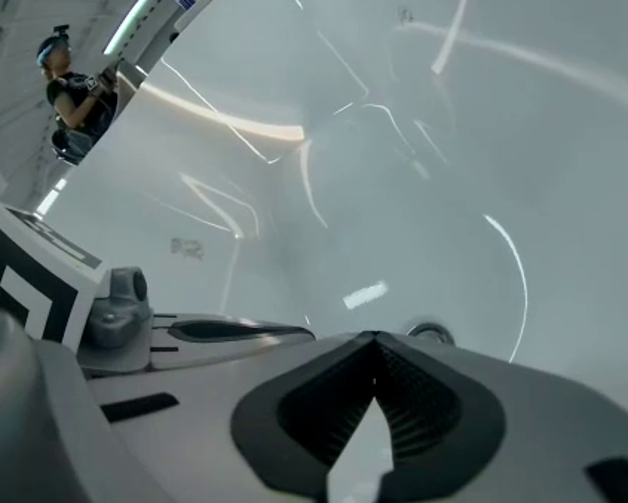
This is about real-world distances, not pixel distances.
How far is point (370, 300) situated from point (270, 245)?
0.262 meters

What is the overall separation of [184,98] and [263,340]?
746 millimetres

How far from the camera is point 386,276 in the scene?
1.013 ft

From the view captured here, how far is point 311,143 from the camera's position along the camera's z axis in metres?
0.576

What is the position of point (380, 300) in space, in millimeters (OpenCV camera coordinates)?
(93, 72, 309)

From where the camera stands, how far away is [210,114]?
598 mm

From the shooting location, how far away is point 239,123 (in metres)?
0.623

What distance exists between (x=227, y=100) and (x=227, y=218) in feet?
1.286

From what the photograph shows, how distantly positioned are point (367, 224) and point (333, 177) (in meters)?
0.162

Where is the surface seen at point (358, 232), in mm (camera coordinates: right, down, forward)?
(73, -32, 366)

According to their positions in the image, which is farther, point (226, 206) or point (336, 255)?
point (226, 206)

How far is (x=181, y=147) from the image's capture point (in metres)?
0.527

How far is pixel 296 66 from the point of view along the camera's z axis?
506mm

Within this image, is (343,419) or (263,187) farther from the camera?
(263,187)

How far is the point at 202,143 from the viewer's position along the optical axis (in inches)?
22.40

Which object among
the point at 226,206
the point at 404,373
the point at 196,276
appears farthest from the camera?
the point at 226,206

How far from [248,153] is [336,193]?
1.157 ft

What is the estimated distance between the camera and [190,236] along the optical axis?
16.25 inches

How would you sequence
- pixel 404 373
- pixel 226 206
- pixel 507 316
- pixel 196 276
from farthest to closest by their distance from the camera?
pixel 226 206 > pixel 196 276 > pixel 507 316 > pixel 404 373

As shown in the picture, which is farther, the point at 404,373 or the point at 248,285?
the point at 248,285

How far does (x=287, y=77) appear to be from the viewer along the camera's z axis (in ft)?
1.772

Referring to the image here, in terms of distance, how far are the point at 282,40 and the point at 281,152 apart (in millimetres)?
317

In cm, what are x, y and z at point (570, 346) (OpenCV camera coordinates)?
(21.0, 9.3, 10.7)
